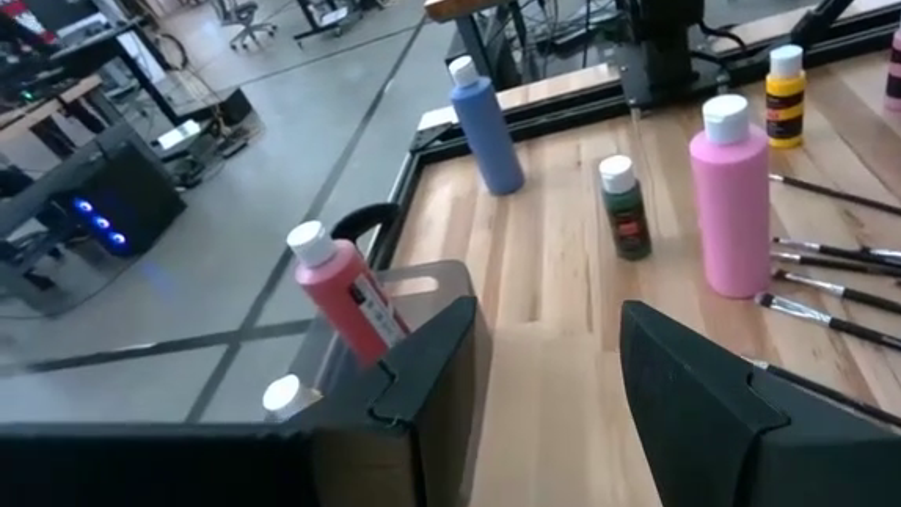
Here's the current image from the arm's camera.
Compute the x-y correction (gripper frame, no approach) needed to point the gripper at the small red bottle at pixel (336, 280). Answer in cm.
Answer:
13.9 centimetres to the left and 10.2 centimetres down
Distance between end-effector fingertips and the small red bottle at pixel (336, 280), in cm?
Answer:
30.7 centimetres
